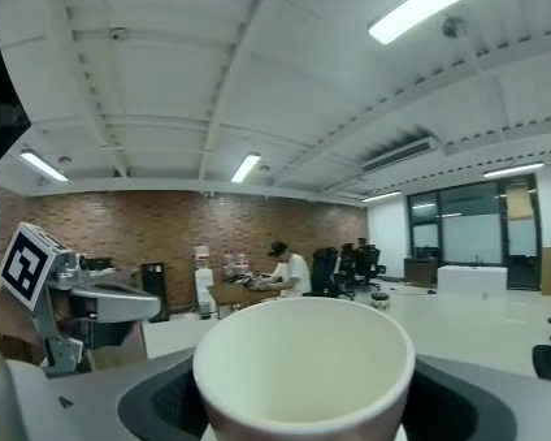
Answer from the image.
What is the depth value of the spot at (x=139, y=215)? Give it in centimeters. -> 356.4 cm
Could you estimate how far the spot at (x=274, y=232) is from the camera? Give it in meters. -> 4.717 m
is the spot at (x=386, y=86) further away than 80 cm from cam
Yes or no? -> yes
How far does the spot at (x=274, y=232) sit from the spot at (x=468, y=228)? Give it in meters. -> 4.743 m
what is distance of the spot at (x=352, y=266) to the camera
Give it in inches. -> 155.8 in
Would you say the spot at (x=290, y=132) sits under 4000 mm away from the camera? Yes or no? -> yes
